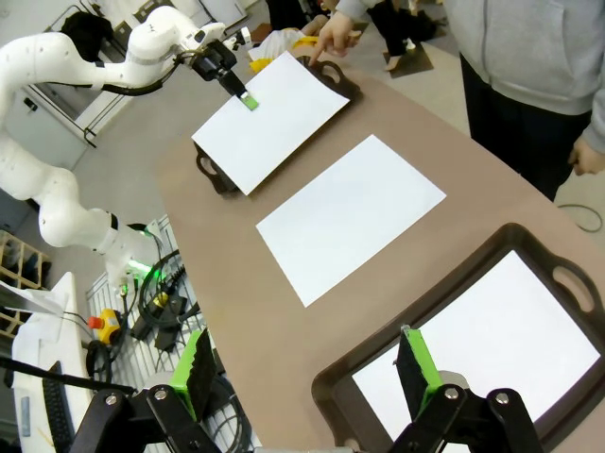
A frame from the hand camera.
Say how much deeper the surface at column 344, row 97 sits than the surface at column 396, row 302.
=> approx. 0.209 metres
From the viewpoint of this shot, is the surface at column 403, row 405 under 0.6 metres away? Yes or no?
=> yes
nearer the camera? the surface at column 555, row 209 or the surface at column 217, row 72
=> the surface at column 555, row 209
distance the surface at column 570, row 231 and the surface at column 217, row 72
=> approx. 0.735 metres
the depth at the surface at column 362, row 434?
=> approx. 0.411 metres
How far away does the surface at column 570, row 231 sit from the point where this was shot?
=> approx. 0.405 metres
